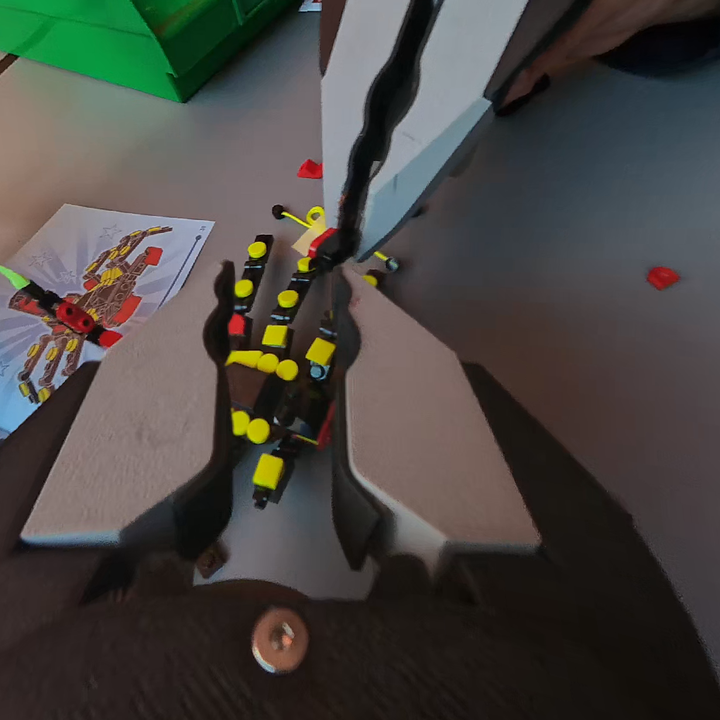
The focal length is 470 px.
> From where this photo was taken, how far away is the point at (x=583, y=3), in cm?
In camera coordinates, the point at (x=583, y=3) has a depth of 13.9 centimeters.
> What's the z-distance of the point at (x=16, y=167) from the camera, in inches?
The point at (x=16, y=167) is at a depth of 11.0 inches.
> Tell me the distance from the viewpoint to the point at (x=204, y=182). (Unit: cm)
Relative to the camera, the point at (x=204, y=182) sits at a depth of 25.2 centimeters.
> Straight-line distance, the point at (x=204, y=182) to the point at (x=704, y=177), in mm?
Measured in 3D, the distance from the point at (x=204, y=182) to the point at (x=704, y=177) is 236 millimeters.
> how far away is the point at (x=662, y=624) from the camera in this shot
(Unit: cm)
The camera sees the point at (x=662, y=624) at a depth of 6.5 centimeters.
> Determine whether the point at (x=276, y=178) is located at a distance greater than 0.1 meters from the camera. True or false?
true
